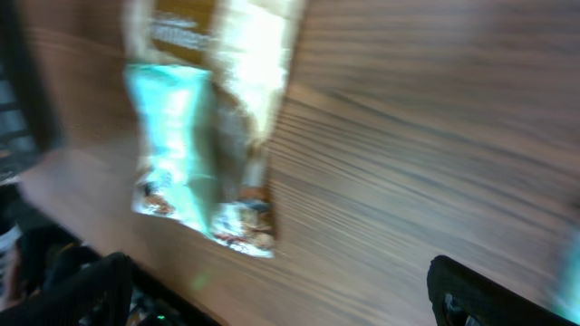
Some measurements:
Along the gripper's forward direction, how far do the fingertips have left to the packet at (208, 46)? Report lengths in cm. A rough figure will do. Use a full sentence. For the fingertips to be even with the packet at (208, 46), the arm must advance 12cm.
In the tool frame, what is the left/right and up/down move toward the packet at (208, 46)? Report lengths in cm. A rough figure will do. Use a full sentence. Aligning the claw with the packet at (208, 46) in the end effector's frame takes 5cm to the left and 6cm up.
